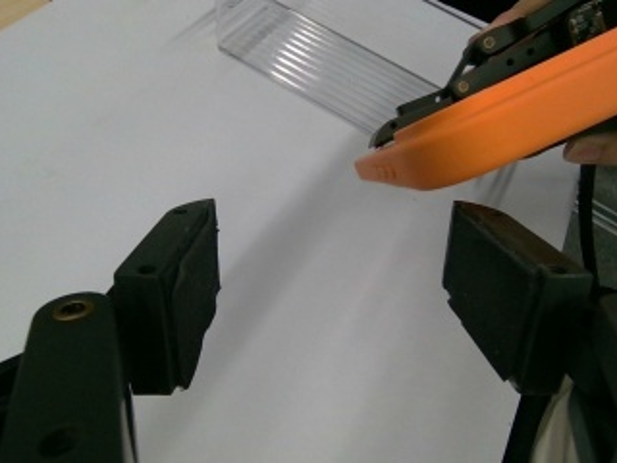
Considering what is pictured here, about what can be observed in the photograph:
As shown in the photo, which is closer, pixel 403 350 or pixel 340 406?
pixel 340 406

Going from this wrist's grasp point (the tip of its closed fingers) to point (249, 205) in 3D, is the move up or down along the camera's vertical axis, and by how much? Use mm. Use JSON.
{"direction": "up", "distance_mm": 21}

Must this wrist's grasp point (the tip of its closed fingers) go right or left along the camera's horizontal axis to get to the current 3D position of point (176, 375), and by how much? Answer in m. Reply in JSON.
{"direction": "left", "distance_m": 0.034}

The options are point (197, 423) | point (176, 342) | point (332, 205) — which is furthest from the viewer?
point (332, 205)

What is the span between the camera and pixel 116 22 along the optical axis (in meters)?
0.385

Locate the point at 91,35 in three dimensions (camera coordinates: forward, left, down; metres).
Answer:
(0.371, 0.194, -0.175)

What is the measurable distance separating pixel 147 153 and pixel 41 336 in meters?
0.279

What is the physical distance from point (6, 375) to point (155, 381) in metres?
0.023

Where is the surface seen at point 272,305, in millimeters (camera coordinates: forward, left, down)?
(277, 24, 49)

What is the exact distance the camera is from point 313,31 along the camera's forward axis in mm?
421

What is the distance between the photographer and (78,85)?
34.2cm

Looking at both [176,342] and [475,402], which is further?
[475,402]

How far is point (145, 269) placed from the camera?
76mm

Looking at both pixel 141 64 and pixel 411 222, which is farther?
pixel 141 64

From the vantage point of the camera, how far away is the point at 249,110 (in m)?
0.359

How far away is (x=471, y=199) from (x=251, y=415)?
24.2cm

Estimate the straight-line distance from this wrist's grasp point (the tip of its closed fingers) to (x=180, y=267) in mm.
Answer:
47

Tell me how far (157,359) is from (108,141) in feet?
0.947

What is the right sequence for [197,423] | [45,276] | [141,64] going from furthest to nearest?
[141,64] → [45,276] → [197,423]

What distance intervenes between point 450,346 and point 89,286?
0.787ft

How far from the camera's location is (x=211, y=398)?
0.244 meters

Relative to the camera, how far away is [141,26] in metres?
0.388

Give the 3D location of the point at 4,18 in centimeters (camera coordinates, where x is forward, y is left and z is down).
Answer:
(39.0, 28.6, -20.1)

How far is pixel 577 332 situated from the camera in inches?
2.90

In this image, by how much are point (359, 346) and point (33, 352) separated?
0.760 ft

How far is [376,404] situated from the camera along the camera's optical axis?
0.845ft

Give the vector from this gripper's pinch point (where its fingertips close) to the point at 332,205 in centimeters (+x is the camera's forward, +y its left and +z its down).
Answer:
(21.3, -0.9, -2.2)
